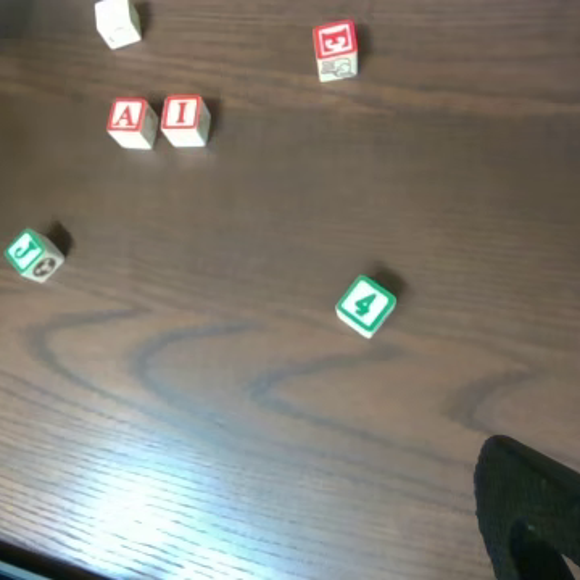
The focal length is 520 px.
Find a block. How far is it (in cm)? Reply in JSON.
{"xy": [368, 303], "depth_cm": 34.6}
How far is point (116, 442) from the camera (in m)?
0.404
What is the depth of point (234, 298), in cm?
40.3
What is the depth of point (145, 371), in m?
0.410
